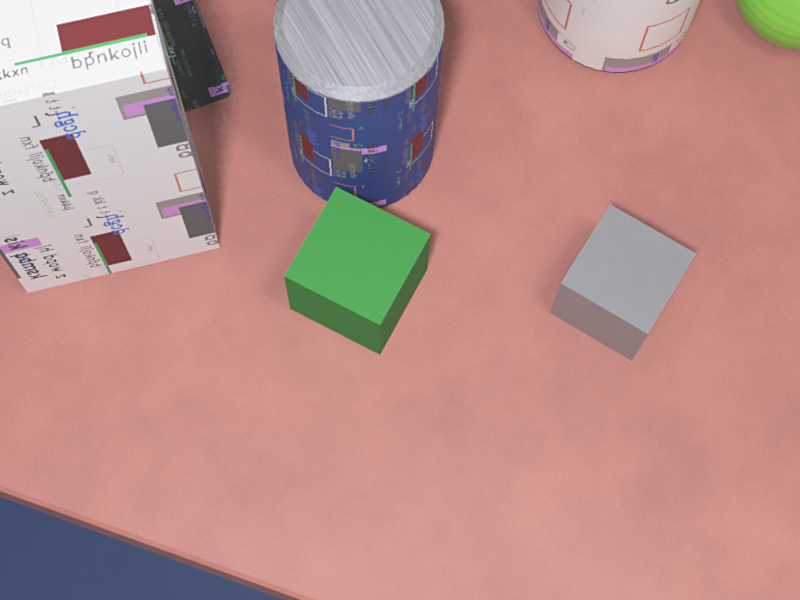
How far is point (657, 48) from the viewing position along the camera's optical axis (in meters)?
0.685

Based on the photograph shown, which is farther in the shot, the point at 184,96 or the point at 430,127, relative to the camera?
the point at 184,96

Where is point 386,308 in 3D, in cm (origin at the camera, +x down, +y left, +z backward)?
(0.4, 0.6, -62.1)

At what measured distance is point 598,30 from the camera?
0.667 metres

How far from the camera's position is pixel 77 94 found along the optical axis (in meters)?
0.508

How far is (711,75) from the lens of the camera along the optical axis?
70.6 centimetres

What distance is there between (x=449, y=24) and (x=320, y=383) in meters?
0.185

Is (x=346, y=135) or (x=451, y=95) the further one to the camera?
(x=451, y=95)

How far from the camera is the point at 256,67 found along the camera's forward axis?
70.4 centimetres

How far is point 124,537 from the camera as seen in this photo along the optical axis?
0.645m

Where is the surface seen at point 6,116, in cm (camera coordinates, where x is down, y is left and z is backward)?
(-6.2, 13.4, -51.0)

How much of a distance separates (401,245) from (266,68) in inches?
5.11

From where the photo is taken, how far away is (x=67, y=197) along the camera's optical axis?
58.4 cm

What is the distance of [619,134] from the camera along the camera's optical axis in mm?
696

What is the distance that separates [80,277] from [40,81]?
17.6 cm

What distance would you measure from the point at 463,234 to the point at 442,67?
0.084 m

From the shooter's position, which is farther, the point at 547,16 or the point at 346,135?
the point at 547,16
